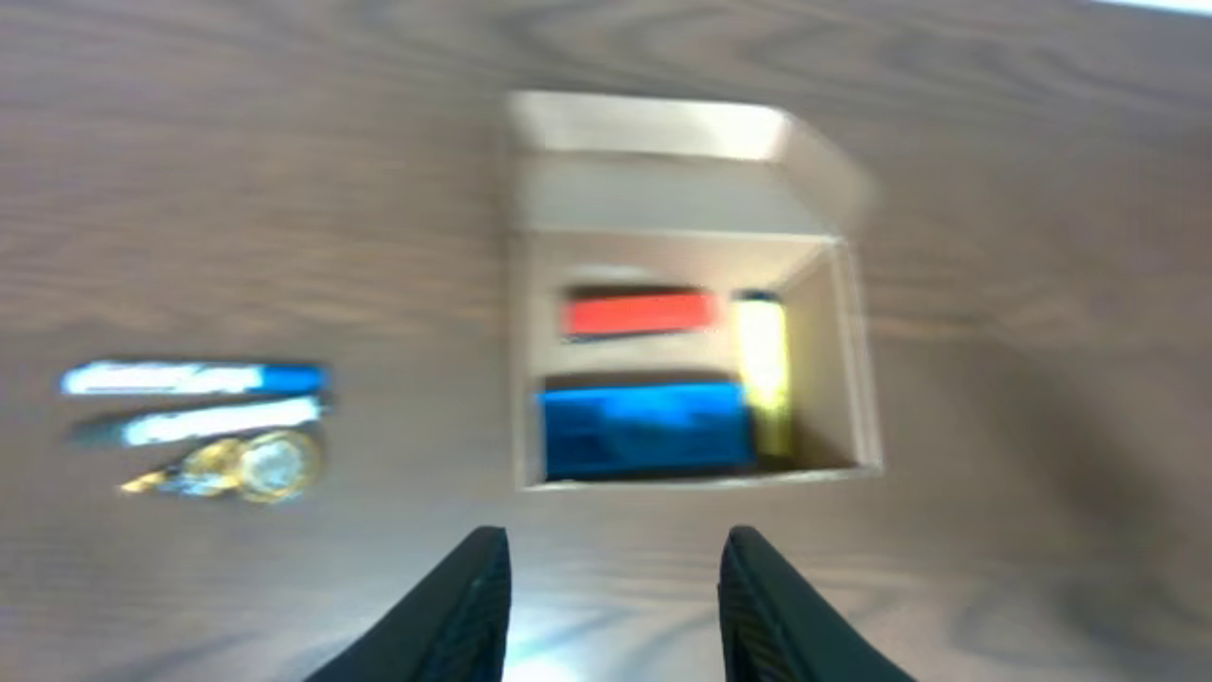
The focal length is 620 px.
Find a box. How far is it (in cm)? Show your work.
Position in the image: (678, 192)
Edges: (691, 100), (696, 485)
Apparent size = sqrt((696 - 691)^2 + (485 - 100)^2) = 385 px
Actual size ≈ 27.3 cm
Distance = focal length * actual size / apparent size = 620 * 27.3 / 385 = 44.0 cm
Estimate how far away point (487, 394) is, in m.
0.409
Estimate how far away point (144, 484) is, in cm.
36.1
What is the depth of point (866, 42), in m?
0.536
